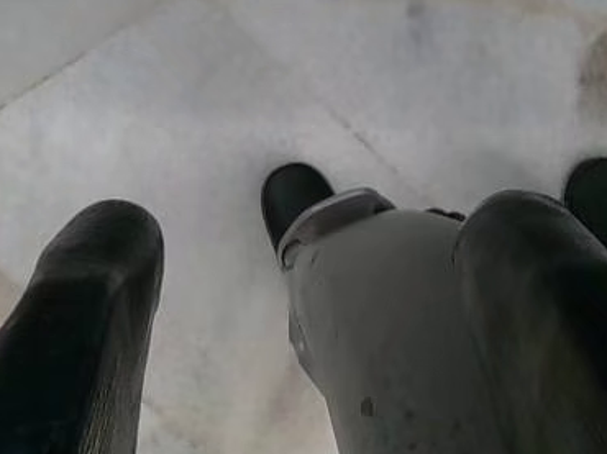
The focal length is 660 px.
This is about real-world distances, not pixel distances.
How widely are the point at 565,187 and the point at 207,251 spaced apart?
337 mm

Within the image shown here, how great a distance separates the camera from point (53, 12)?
22.22 inches

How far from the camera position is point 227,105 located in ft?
1.939

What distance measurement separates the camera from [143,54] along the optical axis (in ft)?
1.890

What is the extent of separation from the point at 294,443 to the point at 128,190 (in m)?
0.285

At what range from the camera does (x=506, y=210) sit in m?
0.100

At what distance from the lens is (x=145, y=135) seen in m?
0.583

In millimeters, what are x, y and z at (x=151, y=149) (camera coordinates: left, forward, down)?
(138, 585, -70)

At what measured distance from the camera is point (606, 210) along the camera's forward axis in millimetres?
605

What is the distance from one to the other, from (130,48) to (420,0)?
0.266 meters

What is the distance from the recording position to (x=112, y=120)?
579mm

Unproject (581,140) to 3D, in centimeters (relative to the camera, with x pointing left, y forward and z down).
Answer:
(-25.6, 61.8, -8.0)

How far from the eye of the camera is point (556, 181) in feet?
2.033

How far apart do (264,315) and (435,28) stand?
307 mm

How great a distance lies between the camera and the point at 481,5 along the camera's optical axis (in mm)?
597

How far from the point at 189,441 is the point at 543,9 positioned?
1.698 ft

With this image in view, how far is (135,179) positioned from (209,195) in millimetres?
69

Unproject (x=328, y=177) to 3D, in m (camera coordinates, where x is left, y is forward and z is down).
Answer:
(-0.022, 0.603, -0.045)
